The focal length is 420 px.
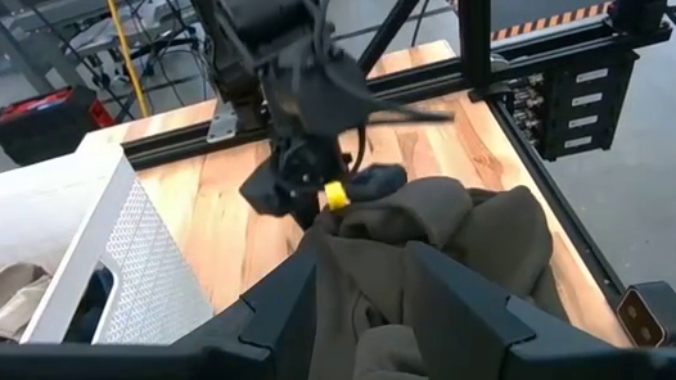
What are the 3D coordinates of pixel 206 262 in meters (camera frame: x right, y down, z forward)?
(-0.168, 0.093, 0.526)

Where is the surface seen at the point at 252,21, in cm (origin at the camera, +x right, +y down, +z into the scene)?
(-6.5, -12.8, 31.4)

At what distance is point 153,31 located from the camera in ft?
8.09

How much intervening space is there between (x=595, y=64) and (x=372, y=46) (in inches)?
13.38

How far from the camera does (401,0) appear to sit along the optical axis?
1.907 ft

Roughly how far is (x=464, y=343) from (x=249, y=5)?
0.30 metres

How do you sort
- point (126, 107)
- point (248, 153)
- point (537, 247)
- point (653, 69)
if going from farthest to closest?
point (126, 107)
point (653, 69)
point (248, 153)
point (537, 247)

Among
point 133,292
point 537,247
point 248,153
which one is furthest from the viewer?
point 248,153

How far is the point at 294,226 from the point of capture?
0.54 m

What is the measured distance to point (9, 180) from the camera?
35.3 centimetres

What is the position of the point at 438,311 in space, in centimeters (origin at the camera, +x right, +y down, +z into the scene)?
(2.0, 2.5, 8.5)

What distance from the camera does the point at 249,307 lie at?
0.227 ft

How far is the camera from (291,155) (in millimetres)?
367

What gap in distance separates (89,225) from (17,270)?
0.14 m

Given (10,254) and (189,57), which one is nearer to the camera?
(10,254)

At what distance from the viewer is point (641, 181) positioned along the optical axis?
1288mm

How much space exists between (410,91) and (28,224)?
1.735 feet

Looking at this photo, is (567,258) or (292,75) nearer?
(292,75)

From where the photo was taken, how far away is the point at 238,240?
0.54 m

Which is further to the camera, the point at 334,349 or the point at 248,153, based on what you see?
the point at 248,153

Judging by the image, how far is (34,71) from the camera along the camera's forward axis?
7.422 ft

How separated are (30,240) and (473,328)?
17.39 inches

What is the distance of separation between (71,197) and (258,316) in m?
0.37
